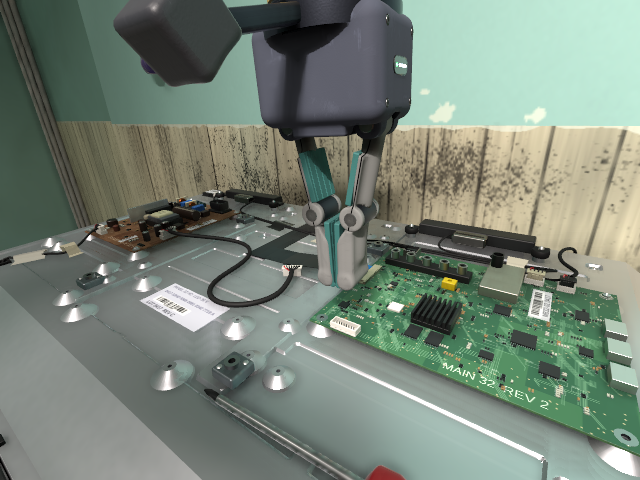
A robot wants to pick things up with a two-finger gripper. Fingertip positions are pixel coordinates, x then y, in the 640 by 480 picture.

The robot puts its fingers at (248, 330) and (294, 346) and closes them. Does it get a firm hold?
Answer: No

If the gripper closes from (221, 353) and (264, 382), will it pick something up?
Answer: Yes

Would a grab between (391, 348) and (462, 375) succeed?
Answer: No

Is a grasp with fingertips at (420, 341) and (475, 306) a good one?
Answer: Yes

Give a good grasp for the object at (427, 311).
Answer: [[403, 305], [473, 327]]

